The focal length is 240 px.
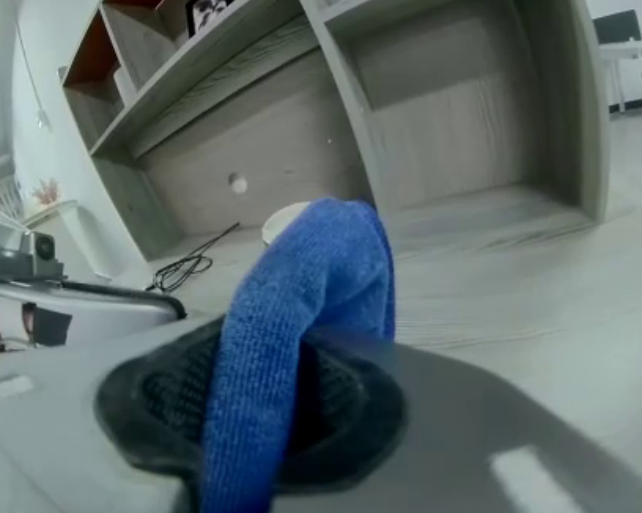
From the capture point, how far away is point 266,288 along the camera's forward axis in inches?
3.25

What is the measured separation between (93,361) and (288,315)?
0.06m

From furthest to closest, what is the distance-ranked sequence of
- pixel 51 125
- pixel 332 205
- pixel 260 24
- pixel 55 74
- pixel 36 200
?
pixel 36 200 > pixel 51 125 > pixel 55 74 > pixel 260 24 > pixel 332 205

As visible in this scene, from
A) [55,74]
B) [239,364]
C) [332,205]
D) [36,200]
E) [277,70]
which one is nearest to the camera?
[239,364]

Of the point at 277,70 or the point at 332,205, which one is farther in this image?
the point at 277,70

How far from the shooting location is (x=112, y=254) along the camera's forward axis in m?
1.12

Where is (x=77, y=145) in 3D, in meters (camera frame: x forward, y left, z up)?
(0.643, 1.114, 0.464)

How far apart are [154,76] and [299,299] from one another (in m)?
0.38

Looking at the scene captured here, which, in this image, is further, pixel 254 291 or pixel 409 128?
pixel 409 128

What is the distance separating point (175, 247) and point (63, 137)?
106.4 cm

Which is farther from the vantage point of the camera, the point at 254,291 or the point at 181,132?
the point at 181,132

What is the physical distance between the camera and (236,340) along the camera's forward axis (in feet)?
0.25

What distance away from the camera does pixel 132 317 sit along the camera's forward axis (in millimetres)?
104

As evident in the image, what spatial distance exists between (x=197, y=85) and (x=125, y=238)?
0.98 m

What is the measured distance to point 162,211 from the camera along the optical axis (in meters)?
0.59

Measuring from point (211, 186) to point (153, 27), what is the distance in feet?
1.25

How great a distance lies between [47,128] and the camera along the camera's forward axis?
673 millimetres

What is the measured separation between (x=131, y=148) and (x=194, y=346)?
2.291 feet

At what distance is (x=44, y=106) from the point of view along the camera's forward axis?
0.57 meters

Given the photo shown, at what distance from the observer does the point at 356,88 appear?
0.22 meters

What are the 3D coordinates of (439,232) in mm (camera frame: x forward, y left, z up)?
(311, -156, 27)

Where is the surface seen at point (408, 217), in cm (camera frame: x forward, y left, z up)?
(36.2, -13.4, 5.4)

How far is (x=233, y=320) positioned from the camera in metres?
0.08
